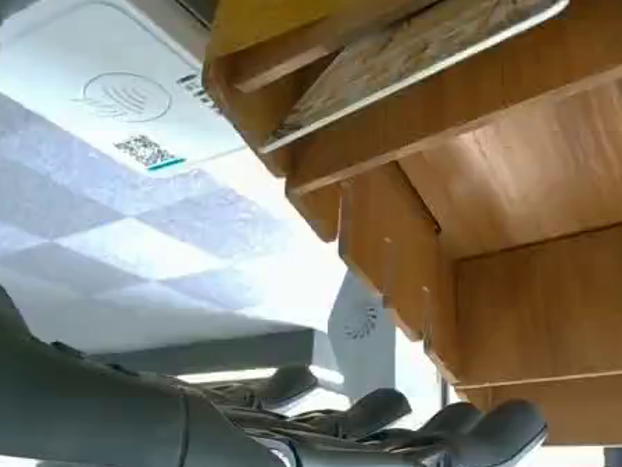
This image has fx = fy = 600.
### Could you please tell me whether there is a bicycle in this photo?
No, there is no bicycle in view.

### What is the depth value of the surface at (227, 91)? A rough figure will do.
About 16 centimeters.

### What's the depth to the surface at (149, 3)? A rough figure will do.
About 19 centimeters.

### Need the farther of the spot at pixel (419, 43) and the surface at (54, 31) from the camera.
The surface at (54, 31).

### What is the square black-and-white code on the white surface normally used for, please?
It is normally scanned with a camera or reader to get the information stored in it.

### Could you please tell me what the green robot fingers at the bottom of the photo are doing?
The fingers are actually grey, and they are extended near the wooden structure.

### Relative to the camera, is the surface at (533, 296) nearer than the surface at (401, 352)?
Yes.

